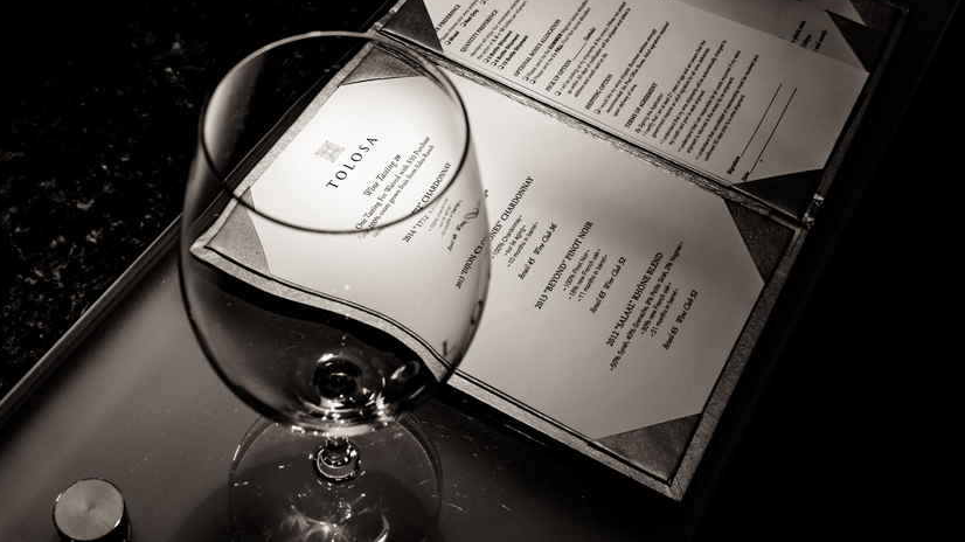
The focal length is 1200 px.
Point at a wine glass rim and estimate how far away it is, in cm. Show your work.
Position in the image: (369, 40)
Edges: (201, 147), (465, 105)
Size in the image = √((465 − 201)² + (147 − 105)²) = 267 px
Real size ≈ 7.7 cm
Distance from the camera = focal length × real size ÷ size in the image = 1200 × 7.7 ÷ 267 = 34.6 cm
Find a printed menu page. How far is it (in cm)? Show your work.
Position in the image: (553, 251)
Edges: (272, 158), (735, 340)
Size in the image = √((735 − 272)² + (340 − 158)²) = 497 px
Real size ≈ 18.6 cm
Distance from the camera = focal length × real size ÷ size in the image = 1200 × 18.6 ÷ 497 = 44.9 cm
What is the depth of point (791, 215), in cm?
48.4
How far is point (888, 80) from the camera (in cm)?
54.6
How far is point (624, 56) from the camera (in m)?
0.54
